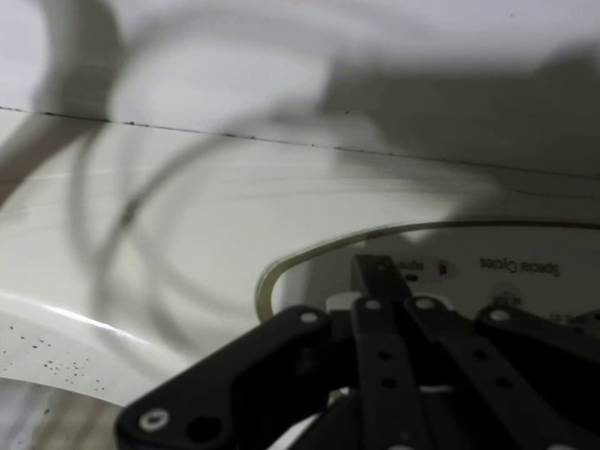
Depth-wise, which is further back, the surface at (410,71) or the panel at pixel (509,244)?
The panel at pixel (509,244)
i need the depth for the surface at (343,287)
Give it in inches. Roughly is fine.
8 inches
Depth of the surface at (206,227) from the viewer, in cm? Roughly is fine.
20 centimeters
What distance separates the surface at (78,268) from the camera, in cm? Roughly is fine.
18 centimeters
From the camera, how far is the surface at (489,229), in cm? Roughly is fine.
22 centimeters
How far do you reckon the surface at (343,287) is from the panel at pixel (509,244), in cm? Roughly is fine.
9 centimeters
